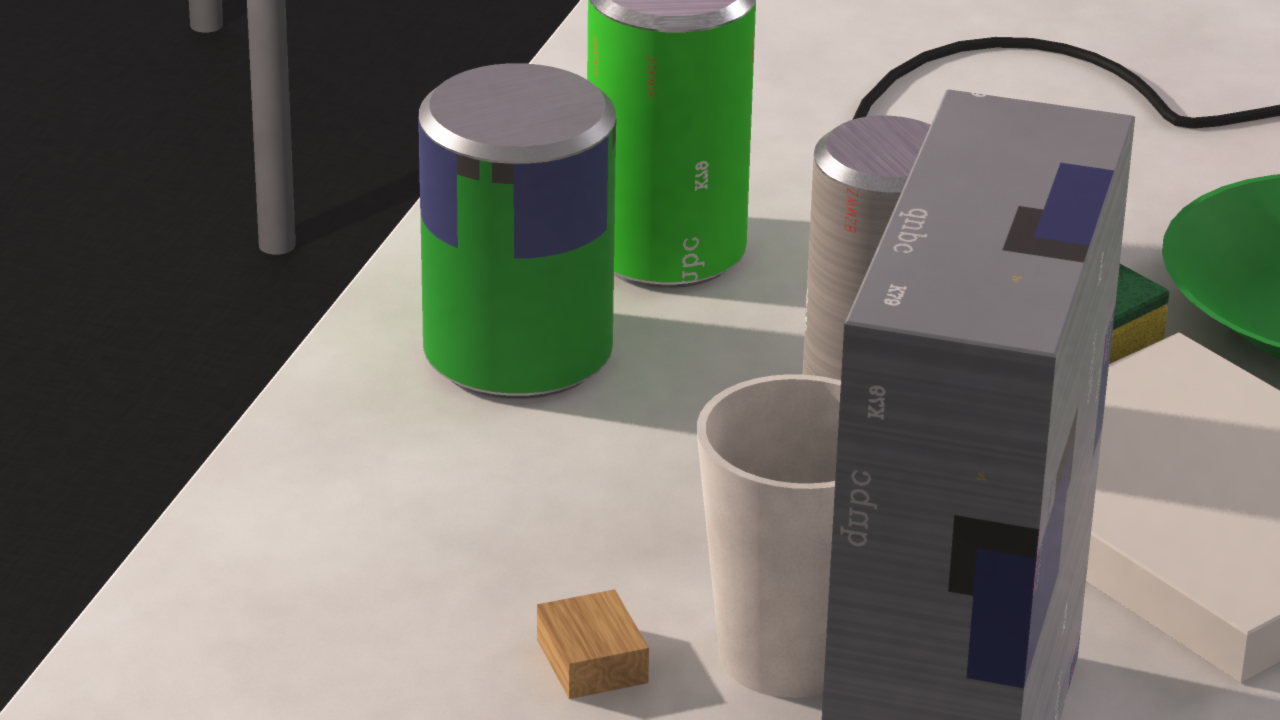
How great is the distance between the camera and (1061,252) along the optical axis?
1.001m

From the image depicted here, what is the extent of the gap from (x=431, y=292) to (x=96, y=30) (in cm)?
168.0

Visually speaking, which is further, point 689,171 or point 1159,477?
point 689,171

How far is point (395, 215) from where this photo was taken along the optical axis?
2670mm

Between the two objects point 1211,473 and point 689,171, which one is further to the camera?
point 689,171

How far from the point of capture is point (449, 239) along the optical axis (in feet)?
4.224

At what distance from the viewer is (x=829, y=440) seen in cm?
116.9

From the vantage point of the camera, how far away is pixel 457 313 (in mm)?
1302

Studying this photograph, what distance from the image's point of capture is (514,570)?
1224mm

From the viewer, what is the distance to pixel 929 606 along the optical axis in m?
1.009

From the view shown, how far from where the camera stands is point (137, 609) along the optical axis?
1201 millimetres

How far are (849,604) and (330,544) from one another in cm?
27.9

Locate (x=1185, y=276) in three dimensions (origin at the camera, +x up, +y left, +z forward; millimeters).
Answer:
(33, -216, 1365)

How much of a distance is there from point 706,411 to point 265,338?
1402 millimetres

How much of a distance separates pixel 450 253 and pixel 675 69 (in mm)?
119

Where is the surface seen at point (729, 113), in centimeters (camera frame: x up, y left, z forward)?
(9.7, -3.5, 135.4)

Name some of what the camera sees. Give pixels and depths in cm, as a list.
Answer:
- can (517, 229): 127.4 cm
